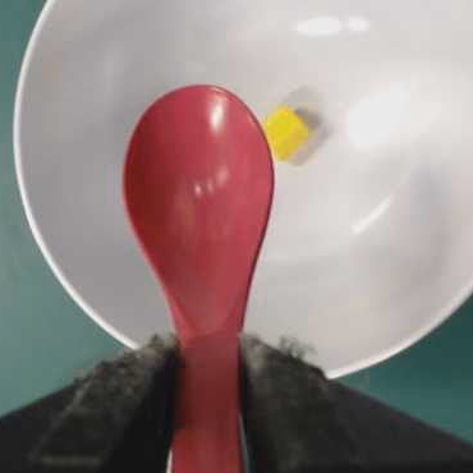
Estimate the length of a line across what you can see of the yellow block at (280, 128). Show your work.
Actual span ≈ 1.4 cm
Opposite edges: (269, 115), (296, 147)
Apparent span = sqrt((296 - 269)^2 + (147 - 115)^2) = 42 px
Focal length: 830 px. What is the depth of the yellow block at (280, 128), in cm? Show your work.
Depth = focal length * actual span / apparent span = 830 * 1.4 / 42 = 27.7 cm
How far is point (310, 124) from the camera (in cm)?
27.6
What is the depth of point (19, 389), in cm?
32.7
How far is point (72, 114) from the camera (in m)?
0.252
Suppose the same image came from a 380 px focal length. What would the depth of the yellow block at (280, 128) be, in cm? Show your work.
Depth = focal length * actual span / apparent span = 380 * 1.4 / 42 = 12.7 cm
